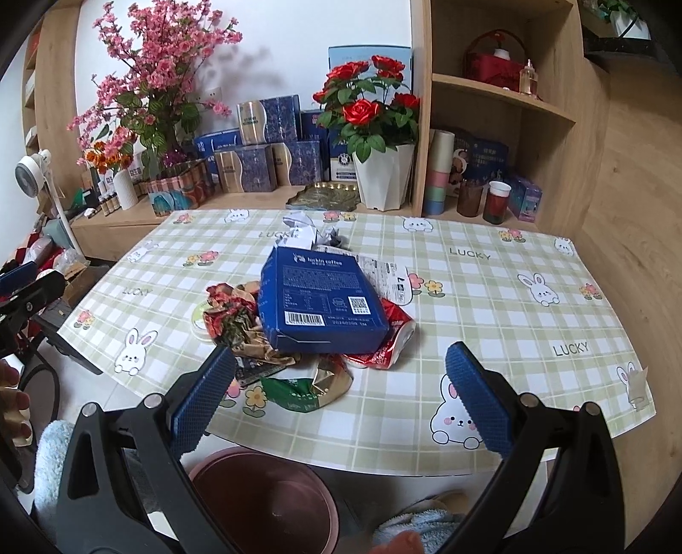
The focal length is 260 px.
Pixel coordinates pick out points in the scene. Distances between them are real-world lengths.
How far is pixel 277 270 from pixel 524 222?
76.6 centimetres

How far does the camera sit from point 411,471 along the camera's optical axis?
0.20m

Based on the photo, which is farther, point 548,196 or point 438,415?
point 548,196

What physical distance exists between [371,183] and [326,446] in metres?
0.60

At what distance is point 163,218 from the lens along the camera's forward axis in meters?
0.79

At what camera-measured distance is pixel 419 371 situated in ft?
0.98

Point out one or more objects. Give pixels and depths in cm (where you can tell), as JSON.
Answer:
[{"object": "table", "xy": [512, 298], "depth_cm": 38.9}, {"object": "fan", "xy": [32, 174]}, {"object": "reddish-brown bin", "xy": [264, 499]}, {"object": "green wrapper", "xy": [299, 390], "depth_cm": 25.5}, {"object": "blue coffee box", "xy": [322, 296], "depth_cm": 28.8}]

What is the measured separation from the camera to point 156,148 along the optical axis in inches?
33.35

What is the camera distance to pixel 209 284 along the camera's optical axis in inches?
17.15

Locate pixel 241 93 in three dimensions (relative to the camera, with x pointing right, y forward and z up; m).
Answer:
(-0.404, 0.825, 0.726)

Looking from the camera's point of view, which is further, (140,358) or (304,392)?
(140,358)

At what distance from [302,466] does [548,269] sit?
0.61m

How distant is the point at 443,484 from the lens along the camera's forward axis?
505mm

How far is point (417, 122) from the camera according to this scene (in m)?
0.56

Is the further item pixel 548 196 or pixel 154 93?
pixel 154 93

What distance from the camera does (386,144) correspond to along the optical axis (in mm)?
554

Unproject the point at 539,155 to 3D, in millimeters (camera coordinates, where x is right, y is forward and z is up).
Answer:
(623, 588, 371)

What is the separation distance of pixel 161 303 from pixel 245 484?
413mm
